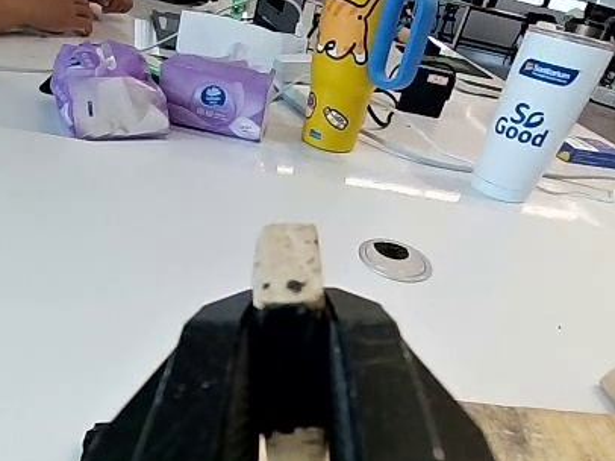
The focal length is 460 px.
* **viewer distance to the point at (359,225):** 40.6 centimeters
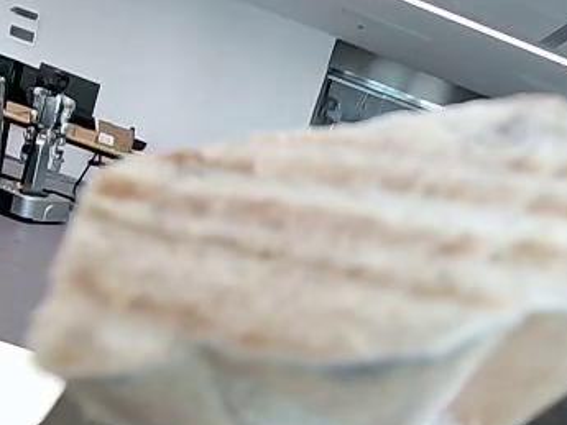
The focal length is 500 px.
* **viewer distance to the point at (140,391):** 5.3 centimeters
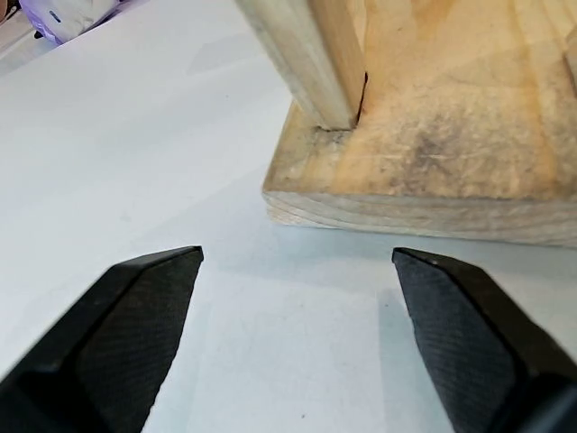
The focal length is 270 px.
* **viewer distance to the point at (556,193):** 8.2 centimeters
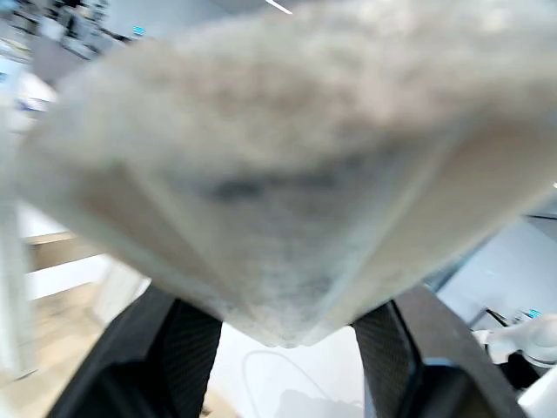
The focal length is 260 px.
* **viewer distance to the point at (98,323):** 28.4 centimeters
